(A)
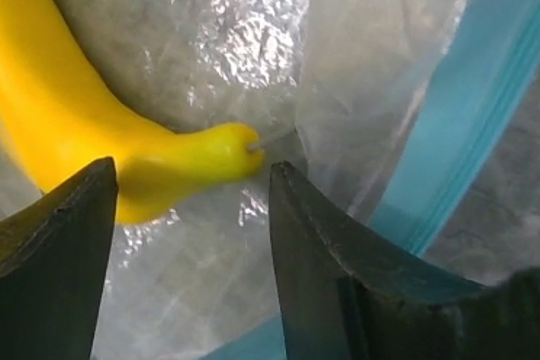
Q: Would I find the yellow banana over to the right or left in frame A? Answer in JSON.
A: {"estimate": "left"}
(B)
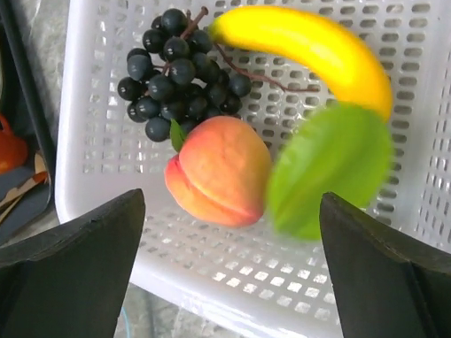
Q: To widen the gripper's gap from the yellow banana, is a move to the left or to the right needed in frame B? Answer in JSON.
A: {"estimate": "left"}
